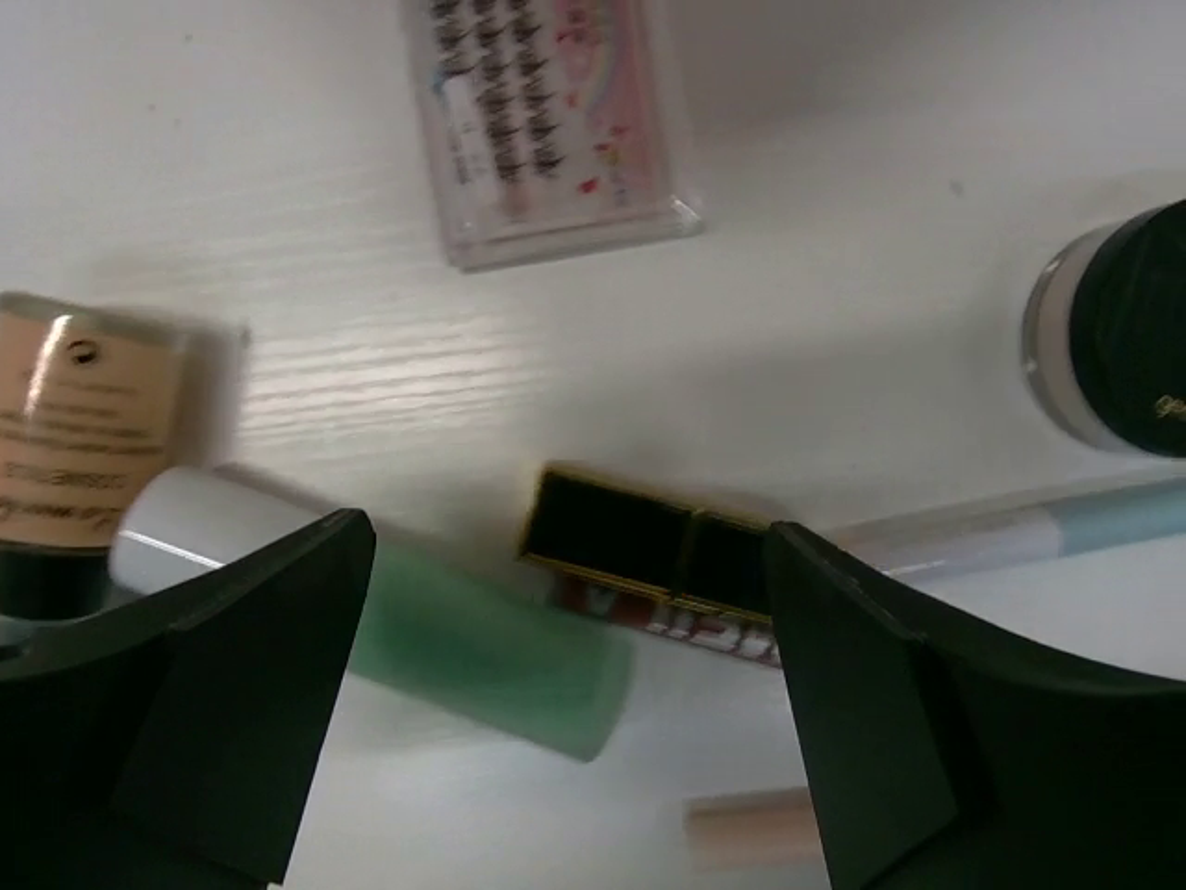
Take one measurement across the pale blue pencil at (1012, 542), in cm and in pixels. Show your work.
True size ≈ 1.4 cm
Opposite edges: (1007, 508), (1015, 563)
Apparent size = √((1015 - 1007)² + (563 - 508)²) = 56 px
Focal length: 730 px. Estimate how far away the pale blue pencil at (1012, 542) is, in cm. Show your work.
Depth = focal length · true size / apparent size = 730 · 1.4 / 56 = 18.2 cm
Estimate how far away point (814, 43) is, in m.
0.183
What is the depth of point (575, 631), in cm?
17.0
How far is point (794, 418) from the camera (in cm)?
18.9
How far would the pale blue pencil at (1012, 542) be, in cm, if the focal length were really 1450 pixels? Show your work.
Depth = focal length · true size / apparent size = 1450 · 1.4 / 56 = 36.2 cm
